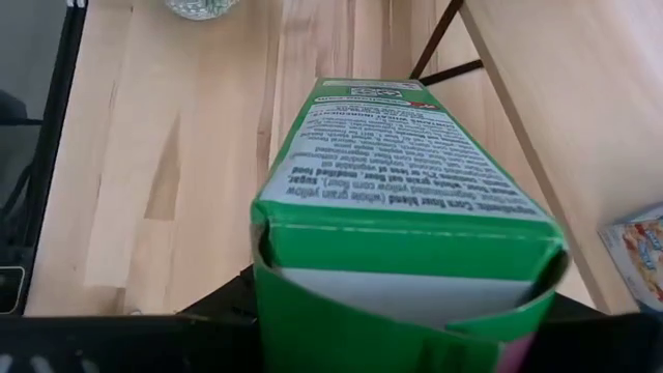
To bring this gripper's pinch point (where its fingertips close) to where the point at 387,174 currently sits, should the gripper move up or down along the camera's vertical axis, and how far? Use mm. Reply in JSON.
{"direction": "up", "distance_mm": 21}

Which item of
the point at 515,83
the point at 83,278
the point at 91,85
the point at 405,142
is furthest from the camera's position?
the point at 91,85

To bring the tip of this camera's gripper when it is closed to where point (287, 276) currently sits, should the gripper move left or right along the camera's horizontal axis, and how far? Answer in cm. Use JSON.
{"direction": "left", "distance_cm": 1.8}

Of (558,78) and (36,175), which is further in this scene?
(36,175)

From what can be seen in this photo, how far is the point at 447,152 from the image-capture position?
0.226ft

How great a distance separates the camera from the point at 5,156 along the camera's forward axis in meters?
0.360

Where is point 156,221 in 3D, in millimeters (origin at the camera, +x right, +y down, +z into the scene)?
(-190, 35, 352)

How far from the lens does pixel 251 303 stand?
2.44 inches

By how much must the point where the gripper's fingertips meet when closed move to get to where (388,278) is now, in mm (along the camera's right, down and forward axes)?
(-3, -5, -58)

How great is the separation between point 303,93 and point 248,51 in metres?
0.084

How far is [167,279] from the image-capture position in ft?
1.118

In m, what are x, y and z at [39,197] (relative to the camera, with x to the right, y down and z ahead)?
(-0.314, 0.010, 0.350)

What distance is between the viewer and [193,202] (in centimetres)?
35.7

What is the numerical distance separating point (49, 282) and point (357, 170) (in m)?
0.414

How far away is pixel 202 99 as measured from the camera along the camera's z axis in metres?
0.379

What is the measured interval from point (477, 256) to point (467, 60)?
408 millimetres

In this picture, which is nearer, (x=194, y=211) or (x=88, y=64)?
(x=194, y=211)

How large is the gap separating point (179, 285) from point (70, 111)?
0.759 ft

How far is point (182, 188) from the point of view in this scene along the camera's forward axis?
0.359m

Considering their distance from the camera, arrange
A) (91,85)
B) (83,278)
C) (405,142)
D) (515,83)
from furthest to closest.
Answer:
(91,85), (83,278), (515,83), (405,142)

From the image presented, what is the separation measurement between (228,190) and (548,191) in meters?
0.292

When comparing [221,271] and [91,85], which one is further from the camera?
[91,85]

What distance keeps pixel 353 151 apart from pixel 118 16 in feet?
1.520

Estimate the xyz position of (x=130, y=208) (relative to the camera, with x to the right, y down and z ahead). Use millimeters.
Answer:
(-220, 22, 353)

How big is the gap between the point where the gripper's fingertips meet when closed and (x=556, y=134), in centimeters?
18.9

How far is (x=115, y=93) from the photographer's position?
37.6cm

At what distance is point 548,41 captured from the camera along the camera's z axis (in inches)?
9.45
